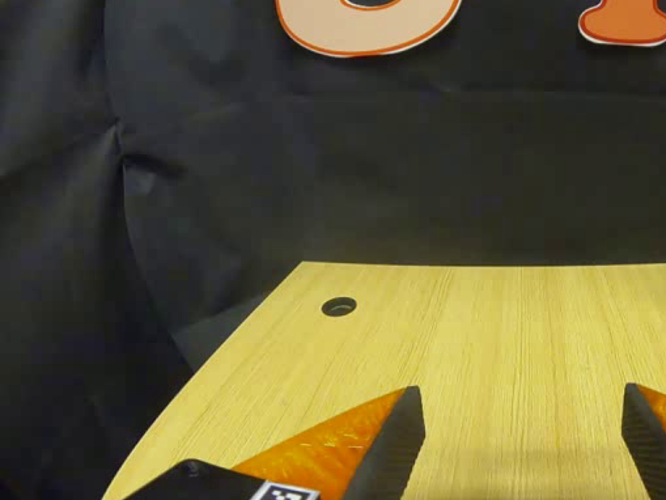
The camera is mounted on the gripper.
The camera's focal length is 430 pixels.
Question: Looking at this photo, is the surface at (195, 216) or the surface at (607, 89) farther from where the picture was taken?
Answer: surface at (195, 216)

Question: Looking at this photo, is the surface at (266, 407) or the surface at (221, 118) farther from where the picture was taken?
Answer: surface at (221, 118)

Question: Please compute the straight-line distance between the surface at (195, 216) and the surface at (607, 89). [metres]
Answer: 0.632

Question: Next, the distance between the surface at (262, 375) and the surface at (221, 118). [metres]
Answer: 0.404

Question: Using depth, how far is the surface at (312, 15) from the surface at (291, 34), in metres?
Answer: 0.042

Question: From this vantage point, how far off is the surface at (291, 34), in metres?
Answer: 0.501

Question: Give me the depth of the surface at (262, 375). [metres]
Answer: 0.498

